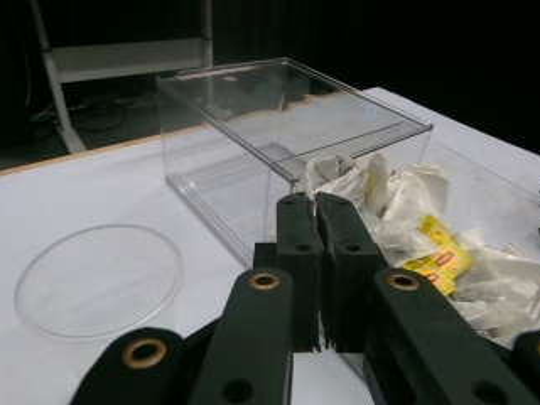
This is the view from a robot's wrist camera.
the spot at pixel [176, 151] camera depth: 34.3 centimetres
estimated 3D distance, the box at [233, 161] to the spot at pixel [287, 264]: 19.4 centimetres
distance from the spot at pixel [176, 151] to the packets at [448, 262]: 24.6 centimetres
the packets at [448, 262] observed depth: 24.0 centimetres
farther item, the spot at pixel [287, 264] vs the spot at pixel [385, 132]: the spot at pixel [385, 132]
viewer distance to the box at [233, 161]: 26.5 centimetres
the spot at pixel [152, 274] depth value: 20.8 centimetres
